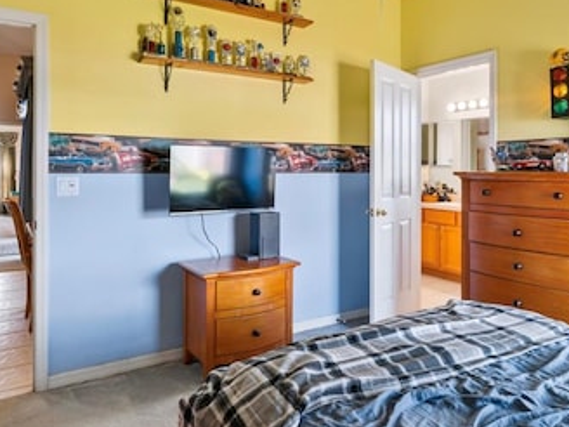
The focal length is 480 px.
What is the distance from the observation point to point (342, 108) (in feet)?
12.5

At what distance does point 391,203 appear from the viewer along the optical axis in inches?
142

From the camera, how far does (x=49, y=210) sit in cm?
281

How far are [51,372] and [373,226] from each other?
7.17ft

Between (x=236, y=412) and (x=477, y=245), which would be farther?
(x=477, y=245)

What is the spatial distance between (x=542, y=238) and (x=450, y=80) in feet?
12.0

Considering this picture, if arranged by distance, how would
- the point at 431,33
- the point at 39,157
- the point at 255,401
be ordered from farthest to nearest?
the point at 431,33
the point at 39,157
the point at 255,401

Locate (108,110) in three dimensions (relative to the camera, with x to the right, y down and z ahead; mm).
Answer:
(-1052, -635, 2904)

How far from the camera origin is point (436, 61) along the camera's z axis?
3.71 meters

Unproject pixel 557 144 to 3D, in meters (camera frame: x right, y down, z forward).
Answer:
(1.77, -0.45, 2.92)

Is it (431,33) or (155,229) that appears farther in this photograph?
(431,33)

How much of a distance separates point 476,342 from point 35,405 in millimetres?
2327

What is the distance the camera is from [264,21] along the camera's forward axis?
3357mm

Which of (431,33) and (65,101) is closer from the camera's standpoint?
(65,101)

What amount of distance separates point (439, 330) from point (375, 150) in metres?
2.02

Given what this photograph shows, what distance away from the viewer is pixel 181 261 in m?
3.24

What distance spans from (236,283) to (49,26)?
1821 millimetres

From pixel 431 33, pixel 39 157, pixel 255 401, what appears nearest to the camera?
pixel 255 401

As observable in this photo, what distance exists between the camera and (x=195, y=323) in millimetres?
3067

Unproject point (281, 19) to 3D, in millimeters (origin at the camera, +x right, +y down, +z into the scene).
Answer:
(-12, -1415, 3344)

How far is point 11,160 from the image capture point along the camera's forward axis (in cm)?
1096

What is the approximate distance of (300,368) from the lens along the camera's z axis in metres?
1.29

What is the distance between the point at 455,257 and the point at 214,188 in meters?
3.12
